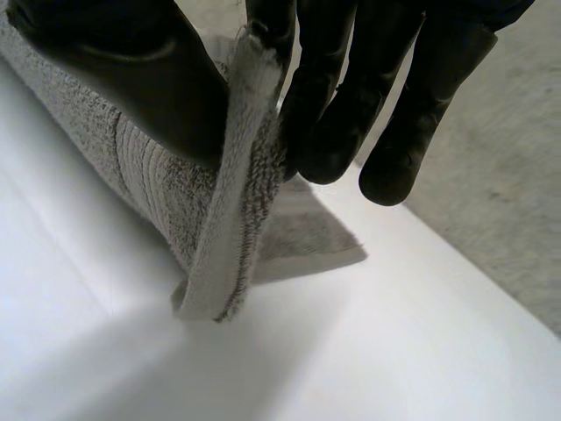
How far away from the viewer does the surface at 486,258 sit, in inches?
Estimated at 22.4 inches.
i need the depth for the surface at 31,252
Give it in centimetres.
Maybe 18.1 centimetres.
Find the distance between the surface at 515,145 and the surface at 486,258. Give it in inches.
~7.3 inches
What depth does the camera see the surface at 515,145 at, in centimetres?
About 52.0 centimetres from the camera.
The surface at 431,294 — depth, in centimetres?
Roughly 40.7 centimetres.
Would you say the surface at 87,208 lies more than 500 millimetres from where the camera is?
No.
